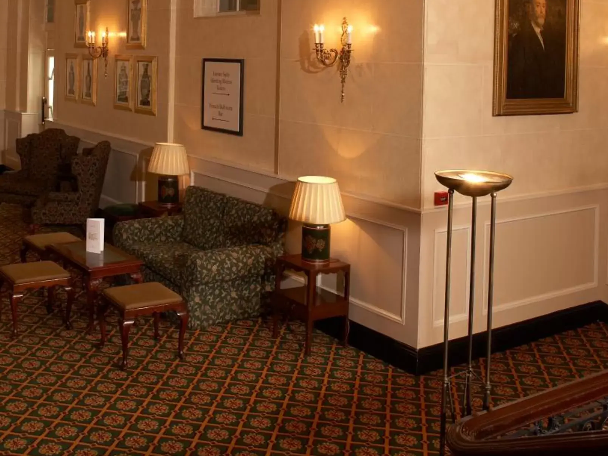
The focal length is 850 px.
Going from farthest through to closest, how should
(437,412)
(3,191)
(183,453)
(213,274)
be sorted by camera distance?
(3,191) > (213,274) > (437,412) > (183,453)

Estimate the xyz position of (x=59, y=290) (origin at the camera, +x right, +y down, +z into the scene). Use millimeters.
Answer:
(-2316, 591, 7901)

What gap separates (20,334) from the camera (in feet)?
21.6

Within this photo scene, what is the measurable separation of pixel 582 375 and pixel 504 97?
2.13 metres

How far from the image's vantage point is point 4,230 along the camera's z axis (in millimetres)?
10141

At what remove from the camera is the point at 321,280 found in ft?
23.1

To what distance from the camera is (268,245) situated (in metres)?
7.13

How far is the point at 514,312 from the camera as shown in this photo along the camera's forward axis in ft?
22.7

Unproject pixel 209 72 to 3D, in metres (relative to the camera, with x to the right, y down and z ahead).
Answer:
(-0.94, -1.55, 8.40)

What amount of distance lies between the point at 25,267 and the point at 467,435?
486 cm

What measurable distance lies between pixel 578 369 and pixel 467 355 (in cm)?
81

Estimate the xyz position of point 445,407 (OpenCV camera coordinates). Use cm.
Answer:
(70, 90, 442)

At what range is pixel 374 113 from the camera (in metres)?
6.48

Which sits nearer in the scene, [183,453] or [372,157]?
[183,453]

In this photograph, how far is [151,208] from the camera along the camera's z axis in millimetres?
8760

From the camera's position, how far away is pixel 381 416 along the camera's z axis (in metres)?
5.45

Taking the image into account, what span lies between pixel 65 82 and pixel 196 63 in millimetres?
4008

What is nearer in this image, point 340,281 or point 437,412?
point 437,412

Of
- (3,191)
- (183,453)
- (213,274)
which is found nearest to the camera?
(183,453)

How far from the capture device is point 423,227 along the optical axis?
616 centimetres

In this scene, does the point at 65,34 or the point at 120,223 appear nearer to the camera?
the point at 120,223

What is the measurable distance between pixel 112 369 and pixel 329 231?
194cm

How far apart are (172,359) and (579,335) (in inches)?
135
